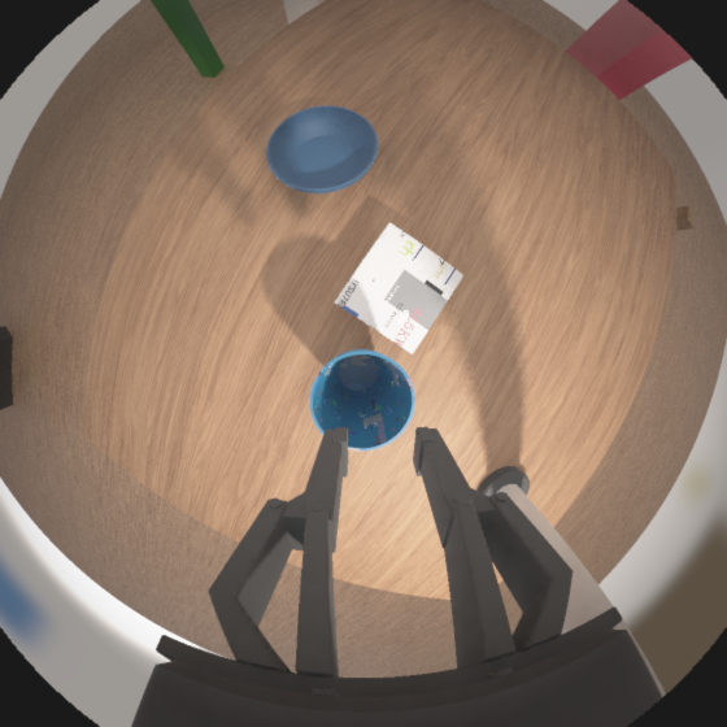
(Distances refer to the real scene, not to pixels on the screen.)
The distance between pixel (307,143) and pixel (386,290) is 22 cm.
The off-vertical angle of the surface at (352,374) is 90°.
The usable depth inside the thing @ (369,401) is 11 cm.
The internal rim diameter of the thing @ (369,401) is 8 cm.
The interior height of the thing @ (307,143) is 3 cm.
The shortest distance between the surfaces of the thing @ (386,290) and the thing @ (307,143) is 6 cm.
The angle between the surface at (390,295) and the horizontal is 0°.
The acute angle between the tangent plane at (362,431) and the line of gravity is 7°.
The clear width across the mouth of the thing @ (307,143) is 12 cm.
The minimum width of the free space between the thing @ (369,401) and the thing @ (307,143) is 17 cm.
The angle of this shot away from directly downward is 11°.
